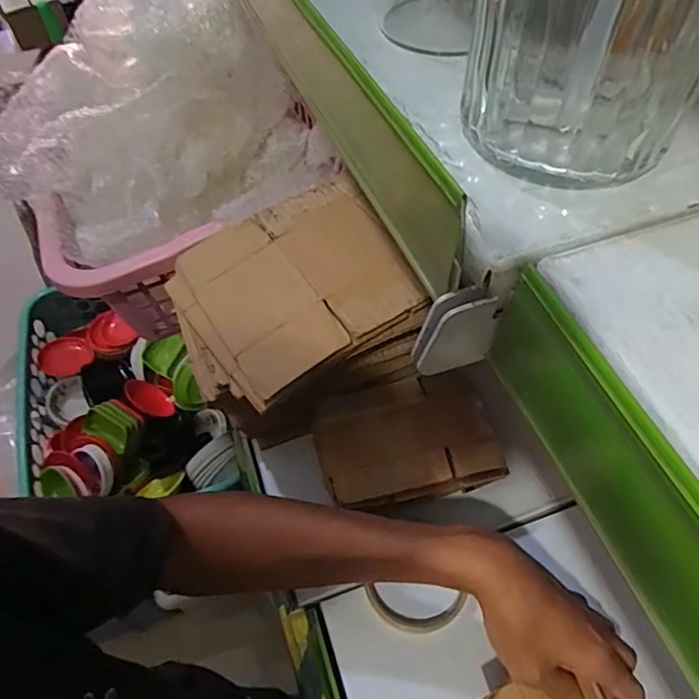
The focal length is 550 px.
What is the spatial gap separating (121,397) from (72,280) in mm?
412

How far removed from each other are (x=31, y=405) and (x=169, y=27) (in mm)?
598

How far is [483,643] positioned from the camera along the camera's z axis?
0.426 metres

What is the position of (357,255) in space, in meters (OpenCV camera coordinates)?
(0.007, -0.075, 0.437)

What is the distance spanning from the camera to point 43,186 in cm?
52.7

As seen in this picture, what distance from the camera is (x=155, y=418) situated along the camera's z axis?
0.857m

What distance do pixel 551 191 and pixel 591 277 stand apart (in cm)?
4.0

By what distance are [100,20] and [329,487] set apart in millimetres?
531

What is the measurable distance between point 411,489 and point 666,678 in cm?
23.2

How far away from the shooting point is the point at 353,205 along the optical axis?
0.467 metres

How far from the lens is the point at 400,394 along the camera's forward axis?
0.481 metres

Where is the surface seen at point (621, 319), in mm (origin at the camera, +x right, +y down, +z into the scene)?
(76, -8, 154)

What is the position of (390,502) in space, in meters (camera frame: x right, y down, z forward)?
(0.033, 0.123, 0.440)

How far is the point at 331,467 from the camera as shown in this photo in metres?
0.446

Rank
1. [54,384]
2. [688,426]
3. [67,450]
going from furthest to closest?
1. [54,384]
2. [67,450]
3. [688,426]

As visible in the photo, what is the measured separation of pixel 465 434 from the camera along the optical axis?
0.463m

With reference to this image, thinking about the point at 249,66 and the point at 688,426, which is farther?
the point at 249,66

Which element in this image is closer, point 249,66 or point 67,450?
point 249,66

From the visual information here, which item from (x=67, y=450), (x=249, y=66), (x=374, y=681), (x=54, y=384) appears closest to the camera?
(x=374, y=681)

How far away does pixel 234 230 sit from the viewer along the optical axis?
0.461m

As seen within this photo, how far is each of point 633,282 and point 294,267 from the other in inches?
11.87

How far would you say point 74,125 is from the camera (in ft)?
1.688

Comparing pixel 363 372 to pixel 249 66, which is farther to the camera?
pixel 249 66
